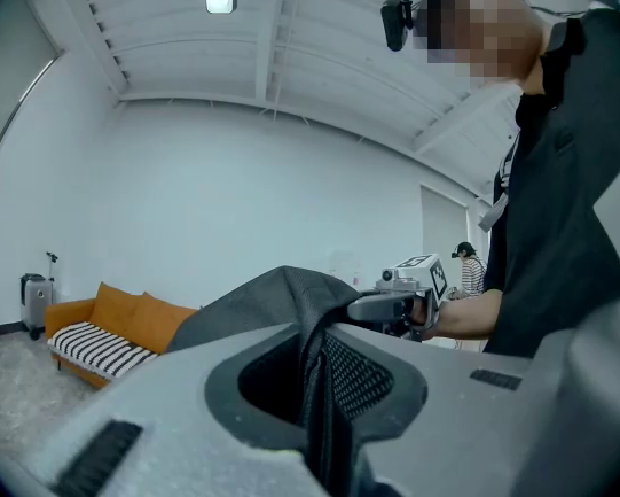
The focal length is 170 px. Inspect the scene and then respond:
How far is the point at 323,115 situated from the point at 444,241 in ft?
7.181

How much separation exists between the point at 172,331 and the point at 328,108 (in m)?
2.377

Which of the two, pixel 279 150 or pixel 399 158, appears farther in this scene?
pixel 399 158

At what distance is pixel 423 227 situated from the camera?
1907 mm

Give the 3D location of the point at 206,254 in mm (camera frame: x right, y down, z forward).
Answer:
(-850, 54, 1301)

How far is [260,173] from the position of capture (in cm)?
146.3

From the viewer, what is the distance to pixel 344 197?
1.637 meters

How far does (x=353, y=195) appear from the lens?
166.7cm

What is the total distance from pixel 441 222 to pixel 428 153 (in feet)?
3.124

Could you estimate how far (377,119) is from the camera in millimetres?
1566

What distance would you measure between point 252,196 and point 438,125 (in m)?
2.067

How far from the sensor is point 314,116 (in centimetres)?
147.8

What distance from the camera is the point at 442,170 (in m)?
1.867

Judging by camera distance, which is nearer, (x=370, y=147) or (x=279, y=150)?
(x=279, y=150)

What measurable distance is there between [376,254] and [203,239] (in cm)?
159.8

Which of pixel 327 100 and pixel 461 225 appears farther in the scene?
pixel 461 225

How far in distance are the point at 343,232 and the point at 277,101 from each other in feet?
4.769

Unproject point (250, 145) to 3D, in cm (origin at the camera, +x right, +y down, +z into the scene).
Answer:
(-58.1, -99.7, 145.9)

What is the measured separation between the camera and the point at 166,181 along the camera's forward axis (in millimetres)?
1249

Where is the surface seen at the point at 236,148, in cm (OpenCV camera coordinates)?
(-70.5, -95.0, 142.5)

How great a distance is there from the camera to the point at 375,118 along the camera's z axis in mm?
1556

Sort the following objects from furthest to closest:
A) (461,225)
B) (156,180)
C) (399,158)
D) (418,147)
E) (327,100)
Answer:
1. (461,225)
2. (399,158)
3. (418,147)
4. (327,100)
5. (156,180)

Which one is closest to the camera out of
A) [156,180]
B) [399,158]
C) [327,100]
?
[156,180]
